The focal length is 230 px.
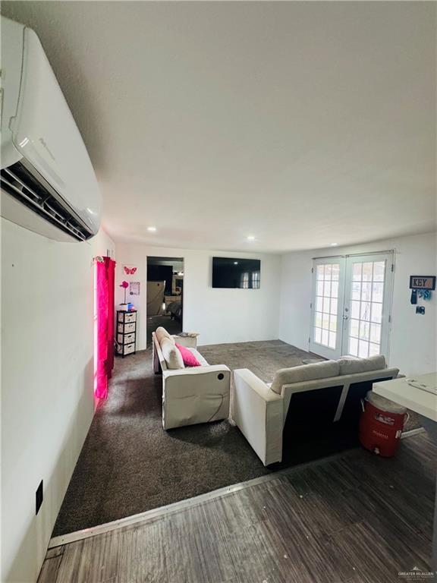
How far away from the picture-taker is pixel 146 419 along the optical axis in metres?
2.59

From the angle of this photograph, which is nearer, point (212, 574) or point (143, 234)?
point (212, 574)

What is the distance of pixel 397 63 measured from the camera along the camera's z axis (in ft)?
2.46

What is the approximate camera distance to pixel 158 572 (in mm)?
1230

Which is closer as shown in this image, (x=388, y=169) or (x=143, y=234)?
(x=388, y=169)

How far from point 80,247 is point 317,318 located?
4734 mm

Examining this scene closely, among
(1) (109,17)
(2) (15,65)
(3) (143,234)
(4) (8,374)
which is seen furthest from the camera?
(3) (143,234)

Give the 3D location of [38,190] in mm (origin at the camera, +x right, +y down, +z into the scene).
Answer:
(-588, -331, 745)

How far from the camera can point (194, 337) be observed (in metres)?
4.18

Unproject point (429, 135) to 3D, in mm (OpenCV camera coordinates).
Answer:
(1026, -760, 1112)

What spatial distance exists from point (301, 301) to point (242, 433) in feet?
12.6

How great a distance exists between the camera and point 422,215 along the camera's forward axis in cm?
241

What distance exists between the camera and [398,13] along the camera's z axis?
2.01 ft

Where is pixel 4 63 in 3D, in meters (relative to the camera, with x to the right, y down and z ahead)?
(-0.50, -0.53, 0.53)

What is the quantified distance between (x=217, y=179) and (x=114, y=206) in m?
1.24

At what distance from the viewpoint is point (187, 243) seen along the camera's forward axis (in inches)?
181

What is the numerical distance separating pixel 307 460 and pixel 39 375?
220 centimetres

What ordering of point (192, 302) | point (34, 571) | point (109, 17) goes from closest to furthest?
point (109, 17) < point (34, 571) < point (192, 302)

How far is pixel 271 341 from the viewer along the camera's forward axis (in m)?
6.11

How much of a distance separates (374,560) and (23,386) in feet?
6.97

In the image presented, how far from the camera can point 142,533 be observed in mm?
1421

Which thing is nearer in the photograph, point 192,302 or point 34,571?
point 34,571

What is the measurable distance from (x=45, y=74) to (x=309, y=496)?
2.60 metres
